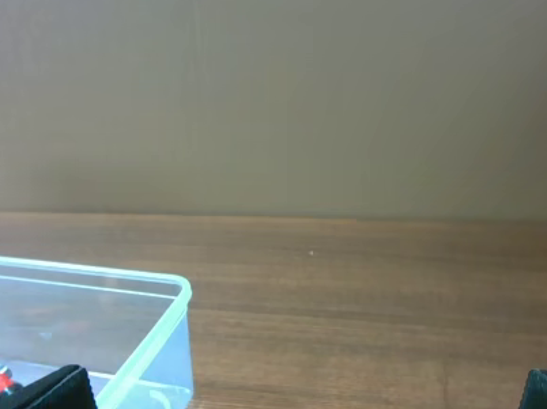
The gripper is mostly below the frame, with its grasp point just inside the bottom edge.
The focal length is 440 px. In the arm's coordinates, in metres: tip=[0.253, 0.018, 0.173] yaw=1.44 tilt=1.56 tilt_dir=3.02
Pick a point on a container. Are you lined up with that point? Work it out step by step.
Container: at (48, 315)
Spot straight below the gripper: below the picture
Error right in the picture ≈ -0.223 m
Error up in the picture ≈ 0.227 m
Picture right, in the arm's axes = (cos(yaw), sin(yaw)) = (cos(1.44), sin(1.44)) = (0.130, 0.991)
Picture up, in the arm's axes = (-sin(yaw), cos(yaw)) = (-0.991, 0.130)
Move = error right × picture right + error up × picture up = -0.223 × (0.130, 0.991) + 0.227 × (-0.991, 0.130) = (-0.254, -0.191) m
Target = tip + move = (0.253, 0.018) + (-0.254, -0.191) = (-0.001, -0.173) m
Distance to move = √((-0.254)² + (-0.191)²) = 0.318 m
Lined up (within 0.02 m)? 0.318 ≥ 0.02, so no
